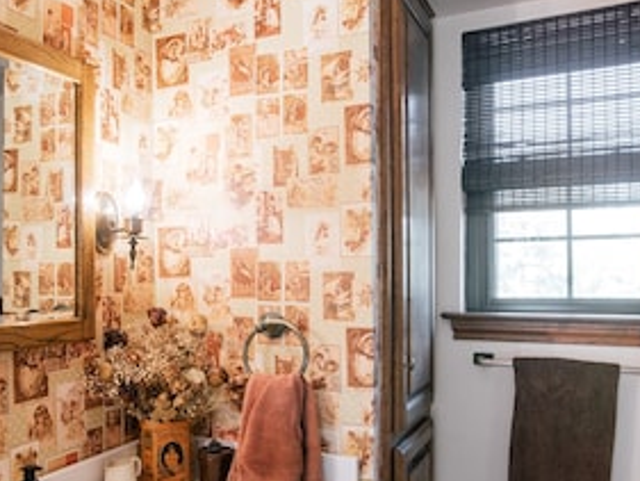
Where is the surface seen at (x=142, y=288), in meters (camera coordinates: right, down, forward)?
(-0.54, 0.14, 1.93)

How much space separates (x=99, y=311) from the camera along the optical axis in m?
1.75

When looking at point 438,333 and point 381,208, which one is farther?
point 438,333

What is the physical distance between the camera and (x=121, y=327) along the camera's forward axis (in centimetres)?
185

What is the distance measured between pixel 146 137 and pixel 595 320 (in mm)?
1488

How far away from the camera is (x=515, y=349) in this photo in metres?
2.34

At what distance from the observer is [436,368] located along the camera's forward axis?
2424 millimetres

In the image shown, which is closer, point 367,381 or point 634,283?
point 367,381

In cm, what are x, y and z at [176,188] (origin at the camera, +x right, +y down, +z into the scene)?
(-43, -15, 196)

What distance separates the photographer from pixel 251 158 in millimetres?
1893

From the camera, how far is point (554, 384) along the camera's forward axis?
2256 mm

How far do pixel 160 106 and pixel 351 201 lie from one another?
0.67m

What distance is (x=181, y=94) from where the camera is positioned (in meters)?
1.98

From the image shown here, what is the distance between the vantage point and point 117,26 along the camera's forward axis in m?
1.88

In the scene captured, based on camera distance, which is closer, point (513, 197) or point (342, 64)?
point (342, 64)

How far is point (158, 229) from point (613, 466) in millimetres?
1582

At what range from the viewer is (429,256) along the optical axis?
233 centimetres

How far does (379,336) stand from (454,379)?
0.71 meters

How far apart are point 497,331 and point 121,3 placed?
1.58 metres

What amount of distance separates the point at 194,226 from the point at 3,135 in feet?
2.08

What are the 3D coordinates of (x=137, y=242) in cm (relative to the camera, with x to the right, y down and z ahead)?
(-54, 1, 189)
